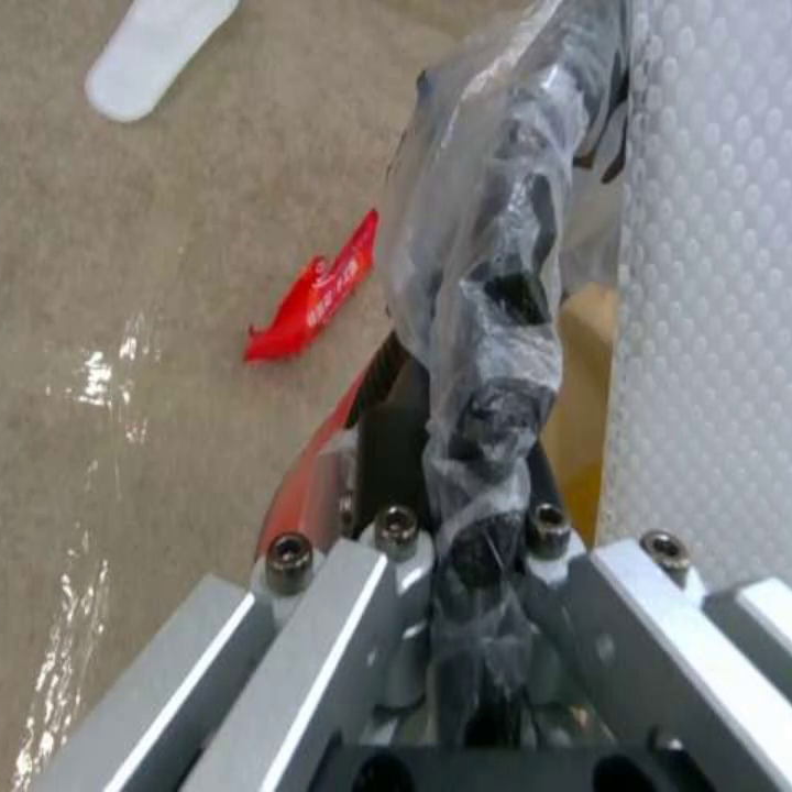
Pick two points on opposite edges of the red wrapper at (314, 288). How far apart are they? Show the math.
Physical size ≈ 5.3 cm
Endpoints: (299, 275), (337, 309)
Size in the image = √((337 − 299)² + (309 − 275)²) = 51 px
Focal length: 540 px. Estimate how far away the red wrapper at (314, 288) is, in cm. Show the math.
Distance = focal length × physical size / size in the image = 540 × 5.3 / 51 = 56.1 cm
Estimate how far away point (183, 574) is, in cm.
47.8
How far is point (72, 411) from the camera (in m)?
0.504
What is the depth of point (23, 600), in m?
0.435
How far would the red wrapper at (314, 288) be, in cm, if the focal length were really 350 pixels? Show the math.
Distance = focal length × physical size / size in the image = 350 × 5.3 / 51 = 36.4 cm
